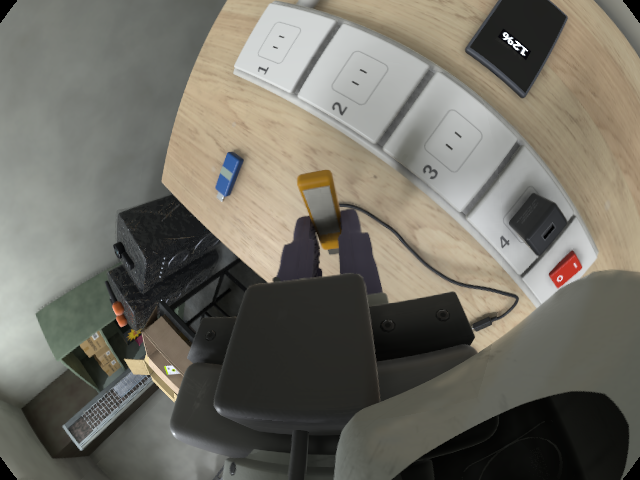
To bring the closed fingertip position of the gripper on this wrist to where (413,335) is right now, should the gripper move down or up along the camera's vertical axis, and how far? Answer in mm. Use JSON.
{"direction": "down", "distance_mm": 34}

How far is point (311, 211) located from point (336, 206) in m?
0.015

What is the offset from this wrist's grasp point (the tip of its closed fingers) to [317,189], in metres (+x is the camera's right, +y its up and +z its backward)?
(-0.008, 0.019, 0.040)

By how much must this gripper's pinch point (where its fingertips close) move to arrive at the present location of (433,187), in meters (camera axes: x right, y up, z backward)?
(0.084, 0.035, -0.009)

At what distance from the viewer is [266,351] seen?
42mm

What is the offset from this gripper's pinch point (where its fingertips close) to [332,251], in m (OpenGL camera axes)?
(0.003, -0.016, -0.026)

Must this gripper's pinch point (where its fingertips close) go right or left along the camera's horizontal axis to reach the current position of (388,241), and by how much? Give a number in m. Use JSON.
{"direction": "right", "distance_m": 0.066}

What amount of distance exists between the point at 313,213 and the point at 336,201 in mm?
15

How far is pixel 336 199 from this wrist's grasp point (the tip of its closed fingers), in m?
0.033

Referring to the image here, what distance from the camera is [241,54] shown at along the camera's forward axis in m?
0.177

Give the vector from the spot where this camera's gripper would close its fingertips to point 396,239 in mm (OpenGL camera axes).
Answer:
(74, -6, -78)

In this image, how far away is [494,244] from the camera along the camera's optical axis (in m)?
0.161

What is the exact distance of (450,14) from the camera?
12.2 cm

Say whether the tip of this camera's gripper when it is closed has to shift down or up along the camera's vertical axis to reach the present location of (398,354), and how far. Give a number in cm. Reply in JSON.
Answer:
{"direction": "down", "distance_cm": 3.8}

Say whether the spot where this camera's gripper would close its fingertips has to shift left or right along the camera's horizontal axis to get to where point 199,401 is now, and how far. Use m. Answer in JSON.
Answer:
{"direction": "left", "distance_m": 0.042}

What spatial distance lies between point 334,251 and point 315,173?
0.268ft

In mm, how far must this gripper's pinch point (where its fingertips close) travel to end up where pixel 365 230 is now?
97

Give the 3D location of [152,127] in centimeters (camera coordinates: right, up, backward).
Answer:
(-107.7, 72.4, -110.2)

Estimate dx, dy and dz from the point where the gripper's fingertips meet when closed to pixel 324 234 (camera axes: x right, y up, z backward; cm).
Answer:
(-0.3, -0.3, 0.1)

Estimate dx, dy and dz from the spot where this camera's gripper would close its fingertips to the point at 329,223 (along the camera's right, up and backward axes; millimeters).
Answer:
(-1, 4, 13)
